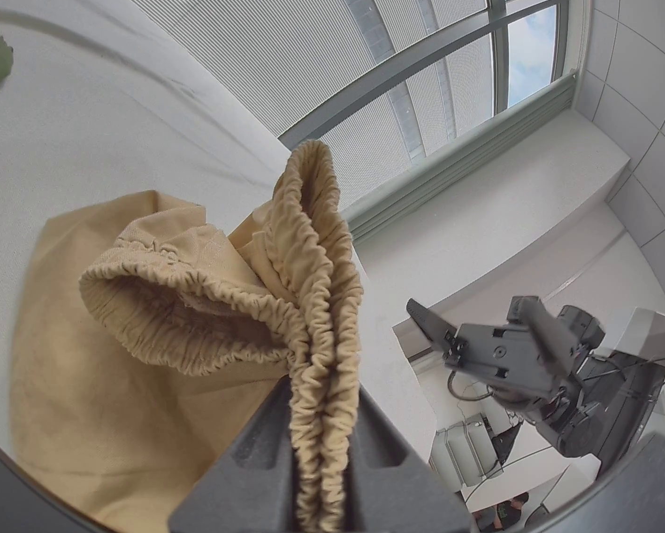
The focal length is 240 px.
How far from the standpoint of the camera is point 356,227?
184.3 cm

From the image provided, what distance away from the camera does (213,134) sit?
45.8 cm

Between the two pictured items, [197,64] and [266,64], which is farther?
[266,64]

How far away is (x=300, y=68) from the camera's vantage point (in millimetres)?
949

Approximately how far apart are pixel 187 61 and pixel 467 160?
190.4 centimetres

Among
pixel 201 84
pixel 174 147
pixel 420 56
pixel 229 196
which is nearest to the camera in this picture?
pixel 174 147

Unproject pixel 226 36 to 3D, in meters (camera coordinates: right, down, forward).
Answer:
(-0.423, -0.949, 0.687)

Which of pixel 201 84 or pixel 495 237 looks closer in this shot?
pixel 201 84

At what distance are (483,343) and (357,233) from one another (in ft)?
5.683

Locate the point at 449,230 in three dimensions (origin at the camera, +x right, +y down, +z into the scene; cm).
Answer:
(93.4, -27.4, 182.9)

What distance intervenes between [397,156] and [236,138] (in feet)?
4.150

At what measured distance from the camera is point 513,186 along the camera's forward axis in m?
1.674

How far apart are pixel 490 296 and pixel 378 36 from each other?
208.4cm

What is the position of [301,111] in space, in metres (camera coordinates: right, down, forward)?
(-0.158, -0.840, 1.156)

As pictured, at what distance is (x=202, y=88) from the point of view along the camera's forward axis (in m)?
0.530

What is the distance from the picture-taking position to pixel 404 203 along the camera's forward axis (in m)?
1.822

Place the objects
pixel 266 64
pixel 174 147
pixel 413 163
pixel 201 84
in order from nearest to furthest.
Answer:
pixel 174 147 → pixel 201 84 → pixel 266 64 → pixel 413 163

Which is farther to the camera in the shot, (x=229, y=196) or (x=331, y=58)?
(x=331, y=58)

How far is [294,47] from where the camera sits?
33.35 inches

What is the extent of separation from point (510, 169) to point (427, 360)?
6.246ft

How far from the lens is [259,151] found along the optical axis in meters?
0.684

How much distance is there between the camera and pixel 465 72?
1.130 m

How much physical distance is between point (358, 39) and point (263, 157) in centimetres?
89.4
